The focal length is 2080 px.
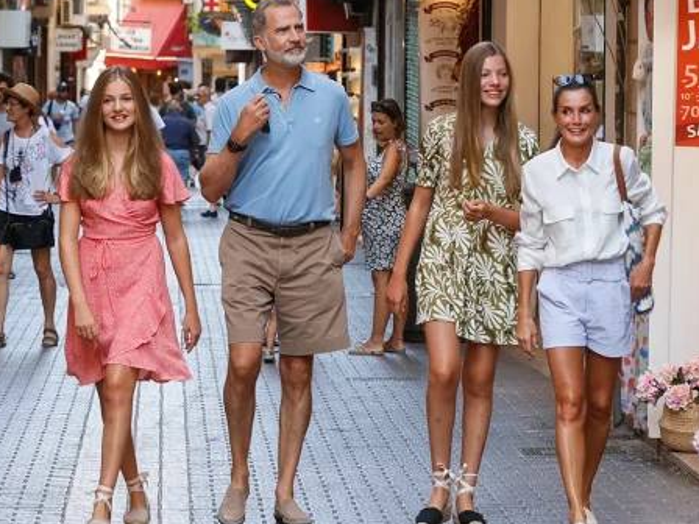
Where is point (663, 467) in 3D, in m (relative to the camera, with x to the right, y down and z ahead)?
(1.49, 0.97, 9.81)

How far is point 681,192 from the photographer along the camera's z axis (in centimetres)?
1015

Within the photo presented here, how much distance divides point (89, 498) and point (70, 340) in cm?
104

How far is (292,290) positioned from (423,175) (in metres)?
0.70

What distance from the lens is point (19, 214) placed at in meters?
14.8

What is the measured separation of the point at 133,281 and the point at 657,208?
2067 millimetres

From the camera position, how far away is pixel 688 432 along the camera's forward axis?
980 centimetres

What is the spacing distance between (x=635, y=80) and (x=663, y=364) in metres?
1.53

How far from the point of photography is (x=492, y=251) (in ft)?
27.1

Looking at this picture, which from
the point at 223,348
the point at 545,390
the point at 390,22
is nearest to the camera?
the point at 545,390

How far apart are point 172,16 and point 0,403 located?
6857 centimetres

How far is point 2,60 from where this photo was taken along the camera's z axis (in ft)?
136

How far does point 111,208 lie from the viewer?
8075 millimetres

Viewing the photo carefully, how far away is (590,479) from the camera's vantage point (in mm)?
8274

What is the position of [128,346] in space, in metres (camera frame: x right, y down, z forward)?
(-0.85, 0.33, 8.03)

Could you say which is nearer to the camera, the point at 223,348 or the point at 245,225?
the point at 245,225

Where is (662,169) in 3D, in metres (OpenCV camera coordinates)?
(1.53, -0.45, 10.16)

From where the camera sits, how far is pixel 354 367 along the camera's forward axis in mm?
13748

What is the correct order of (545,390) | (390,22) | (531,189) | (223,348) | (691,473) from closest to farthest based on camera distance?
(531,189), (691,473), (545,390), (223,348), (390,22)

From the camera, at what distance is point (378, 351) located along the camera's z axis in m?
14.5

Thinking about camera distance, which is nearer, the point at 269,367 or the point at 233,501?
the point at 233,501

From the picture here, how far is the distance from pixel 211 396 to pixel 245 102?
4.47m

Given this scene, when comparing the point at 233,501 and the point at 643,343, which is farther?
the point at 643,343
